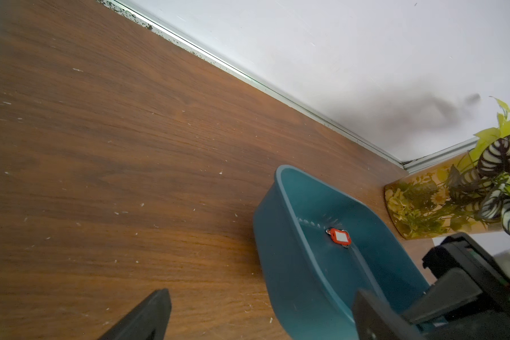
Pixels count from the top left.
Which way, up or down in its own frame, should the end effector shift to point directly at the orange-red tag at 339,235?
Down.
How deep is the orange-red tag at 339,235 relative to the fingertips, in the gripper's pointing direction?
Around 188mm.
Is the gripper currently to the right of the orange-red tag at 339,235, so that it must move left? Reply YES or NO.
NO.
